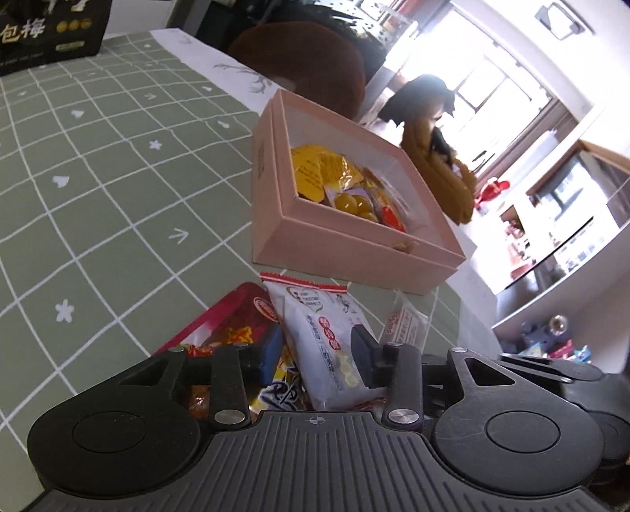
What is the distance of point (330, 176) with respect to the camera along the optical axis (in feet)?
0.965

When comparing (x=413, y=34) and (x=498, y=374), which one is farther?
(x=413, y=34)

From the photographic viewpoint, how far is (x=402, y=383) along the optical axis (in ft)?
0.244

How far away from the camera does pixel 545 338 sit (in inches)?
62.06

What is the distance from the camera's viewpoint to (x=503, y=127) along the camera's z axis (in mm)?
3548

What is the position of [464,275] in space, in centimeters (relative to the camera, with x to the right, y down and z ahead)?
(22.4, 2.4, 40.2)

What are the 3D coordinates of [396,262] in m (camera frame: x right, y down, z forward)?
(0.070, 0.003, 0.247)

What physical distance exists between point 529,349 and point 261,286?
83.69 inches

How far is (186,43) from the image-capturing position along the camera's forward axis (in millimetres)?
399

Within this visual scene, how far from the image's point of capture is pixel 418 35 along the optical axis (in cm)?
154.4

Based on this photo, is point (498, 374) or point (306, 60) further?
point (306, 60)

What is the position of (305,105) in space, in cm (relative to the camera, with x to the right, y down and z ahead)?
(-1.1, -17.9, 31.0)

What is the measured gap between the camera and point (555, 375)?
0.125 metres

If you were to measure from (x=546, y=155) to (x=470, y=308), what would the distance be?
4.370 meters

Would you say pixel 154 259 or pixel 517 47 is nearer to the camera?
pixel 154 259

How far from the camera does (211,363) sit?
8.7 centimetres

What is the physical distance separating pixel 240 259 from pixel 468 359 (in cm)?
17.1

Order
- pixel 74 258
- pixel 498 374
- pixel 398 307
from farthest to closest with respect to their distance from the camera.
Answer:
pixel 398 307 > pixel 74 258 > pixel 498 374

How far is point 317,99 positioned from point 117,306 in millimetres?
908

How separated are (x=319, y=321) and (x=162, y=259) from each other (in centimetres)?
11.2

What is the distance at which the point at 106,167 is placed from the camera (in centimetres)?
18.9

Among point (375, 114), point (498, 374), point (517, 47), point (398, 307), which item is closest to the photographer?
point (498, 374)

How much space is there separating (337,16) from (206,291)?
2.266 m
